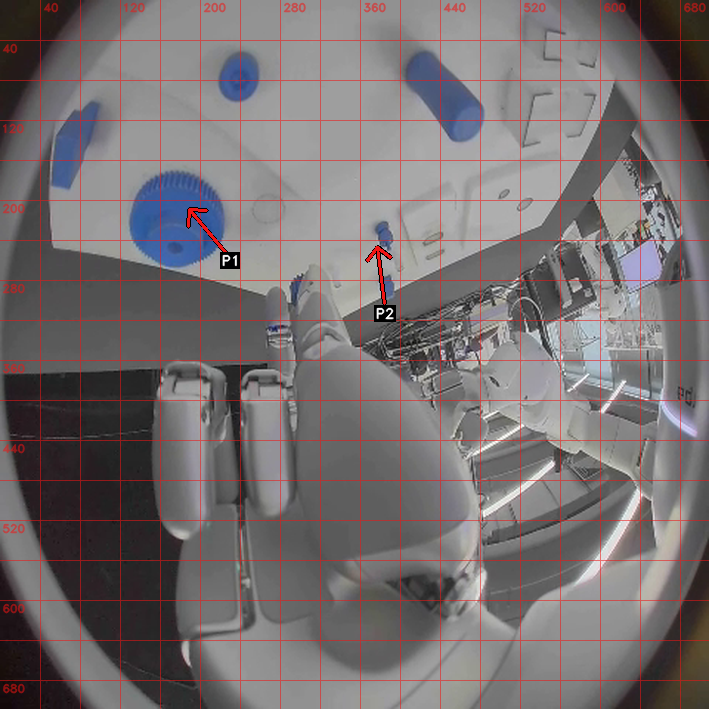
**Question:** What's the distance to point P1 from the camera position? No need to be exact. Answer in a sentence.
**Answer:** The range from the camera to point P1 is 77mm.

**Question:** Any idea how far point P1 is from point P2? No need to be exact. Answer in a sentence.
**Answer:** A string stretched from point P1 to point P2 would measure 172mm.

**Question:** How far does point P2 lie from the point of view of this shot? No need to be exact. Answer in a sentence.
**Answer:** From the lens, point P2 is about 199mm away.

